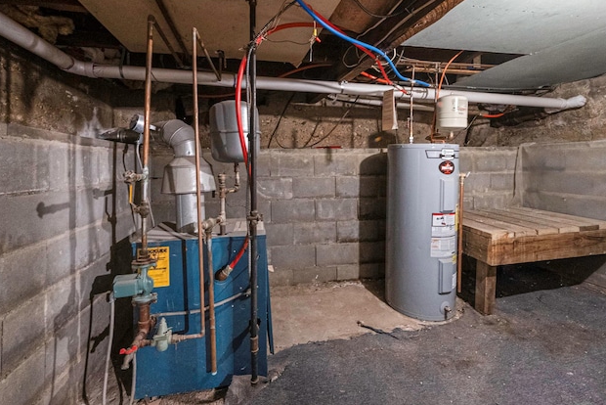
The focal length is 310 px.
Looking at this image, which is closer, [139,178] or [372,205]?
[139,178]

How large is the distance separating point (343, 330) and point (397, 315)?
440 mm

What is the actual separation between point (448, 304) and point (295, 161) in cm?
155

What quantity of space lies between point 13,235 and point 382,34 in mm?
1736

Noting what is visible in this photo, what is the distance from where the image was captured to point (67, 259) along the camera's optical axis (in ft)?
4.35

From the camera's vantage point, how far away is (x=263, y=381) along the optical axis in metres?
1.52

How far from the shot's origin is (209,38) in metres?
1.64

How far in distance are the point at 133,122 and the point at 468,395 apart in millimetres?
2144

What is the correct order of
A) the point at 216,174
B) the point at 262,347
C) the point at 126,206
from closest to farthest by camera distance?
the point at 262,347
the point at 126,206
the point at 216,174

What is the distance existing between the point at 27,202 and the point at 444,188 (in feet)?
6.98

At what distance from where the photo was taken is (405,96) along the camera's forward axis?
2211 mm

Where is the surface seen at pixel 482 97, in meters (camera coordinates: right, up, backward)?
(1.42, 0.83, -2.43)

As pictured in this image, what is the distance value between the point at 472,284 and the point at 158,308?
2.49 metres

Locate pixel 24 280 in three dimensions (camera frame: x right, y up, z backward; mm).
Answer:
(-990, -277, -1079)

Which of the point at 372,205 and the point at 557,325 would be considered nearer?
the point at 557,325

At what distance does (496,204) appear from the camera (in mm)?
3033

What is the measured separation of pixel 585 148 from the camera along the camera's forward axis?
2.55 metres

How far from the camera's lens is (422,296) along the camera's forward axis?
208 centimetres

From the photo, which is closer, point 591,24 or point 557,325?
point 591,24

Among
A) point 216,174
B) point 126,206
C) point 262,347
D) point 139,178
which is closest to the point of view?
point 139,178

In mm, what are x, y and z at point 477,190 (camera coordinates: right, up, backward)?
(1682, 118, -2966)

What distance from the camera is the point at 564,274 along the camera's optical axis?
2.80m

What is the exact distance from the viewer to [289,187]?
2578 millimetres
